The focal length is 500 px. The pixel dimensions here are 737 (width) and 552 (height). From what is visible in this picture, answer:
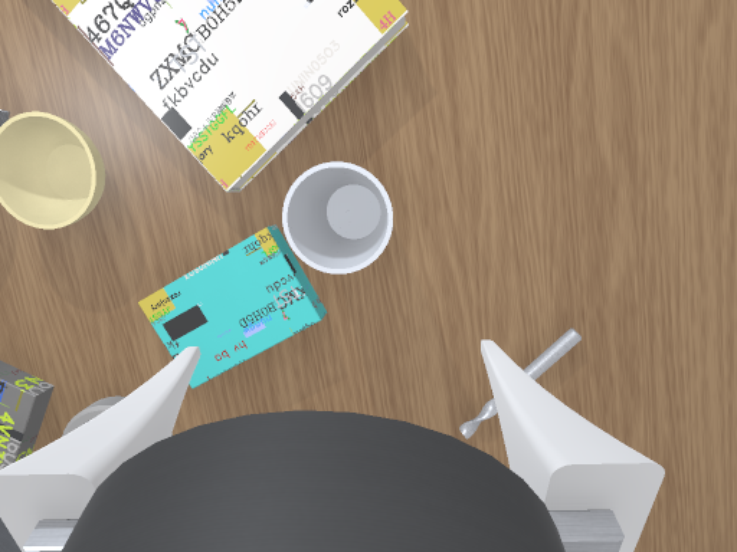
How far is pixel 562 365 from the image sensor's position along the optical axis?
37.1cm

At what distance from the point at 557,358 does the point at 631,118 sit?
0.173 meters

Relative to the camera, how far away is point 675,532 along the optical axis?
1.265 feet

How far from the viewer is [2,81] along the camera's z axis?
1.224ft

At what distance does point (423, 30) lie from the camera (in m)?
0.338

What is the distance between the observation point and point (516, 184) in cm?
35.0

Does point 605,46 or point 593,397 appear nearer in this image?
point 605,46

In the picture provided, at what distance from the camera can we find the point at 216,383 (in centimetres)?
40.1

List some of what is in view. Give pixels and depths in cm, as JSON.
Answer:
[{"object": "bowl", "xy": [48, 170], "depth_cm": 37.8}, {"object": "box", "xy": [235, 305], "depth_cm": 36.0}, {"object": "cup", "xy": [337, 217], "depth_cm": 36.3}]

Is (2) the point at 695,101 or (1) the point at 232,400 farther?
(1) the point at 232,400

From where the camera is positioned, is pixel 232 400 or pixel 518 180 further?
pixel 232 400

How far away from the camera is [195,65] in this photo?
331mm

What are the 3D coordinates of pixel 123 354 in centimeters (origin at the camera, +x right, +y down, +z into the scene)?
(-19.9, 6.4, 40.4)

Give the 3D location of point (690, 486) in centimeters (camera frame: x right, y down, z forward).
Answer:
(24.4, 16.0, 37.8)

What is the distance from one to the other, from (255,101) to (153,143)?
9.5 cm

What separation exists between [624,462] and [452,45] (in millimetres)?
316

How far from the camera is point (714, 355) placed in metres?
0.358

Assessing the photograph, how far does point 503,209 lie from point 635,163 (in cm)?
9.3
